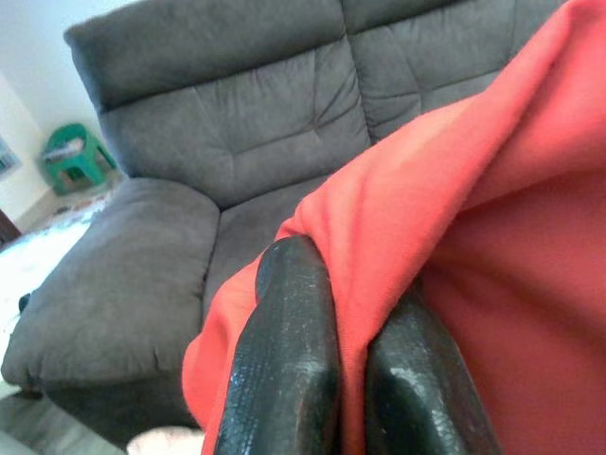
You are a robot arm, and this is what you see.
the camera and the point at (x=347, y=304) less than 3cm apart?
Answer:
no
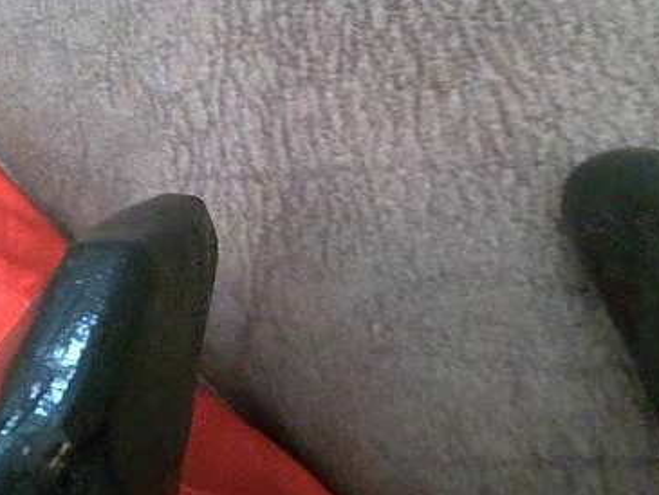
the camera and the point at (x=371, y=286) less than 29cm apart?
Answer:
yes
